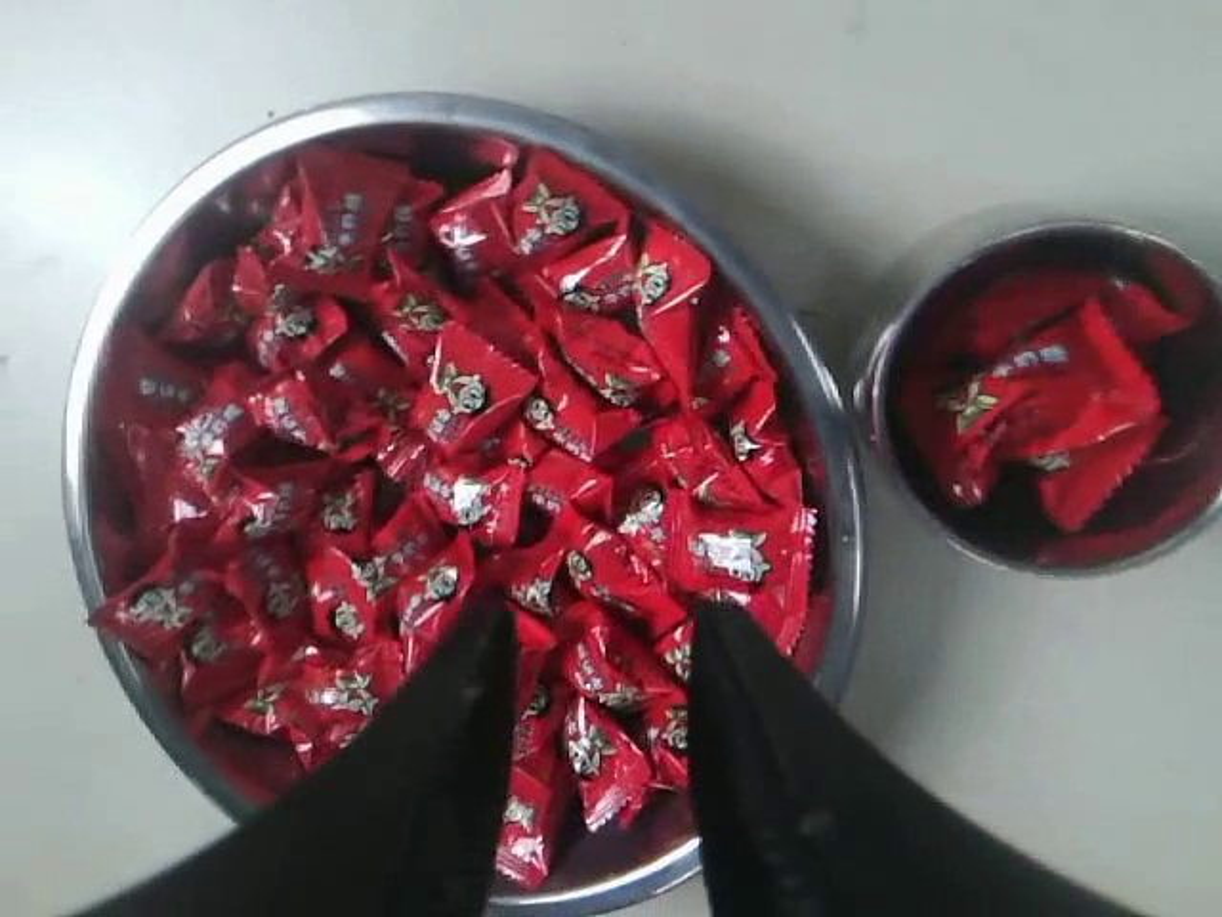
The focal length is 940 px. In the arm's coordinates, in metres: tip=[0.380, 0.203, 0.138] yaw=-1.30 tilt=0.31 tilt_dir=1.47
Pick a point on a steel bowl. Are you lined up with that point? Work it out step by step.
Steel bowl: at (608, 870)
Going straight down, the gripper lands at: (748, 424)
Gap right in the picture ≈ -0.031 m
Gap up in the picture ≈ -0.130 m
Picture right, in the arm's axes = (cos(yaw), sin(yaw)) = (cos(-1.30), sin(-1.30)) = (0.267, -0.964)
Picture up, in the arm's axes = (-sin(yaw), cos(yaw)) = (0.964, 0.267)
Move = gap right · picture right + gap up · picture up = -0.031 · (0.267, -0.964) + (-0.130) · (0.964, 0.267) = (-0.134, -0.005) m
Goal = tip + move = (0.380, 0.203) + (-0.134, -0.005) = (0.246, 0.198) m
Length of the move = √((-0.134)² + (-0.005)²) = 0.134 m
Lined up (within 0.02 m)? 0.134 ≥ 0.02, so no
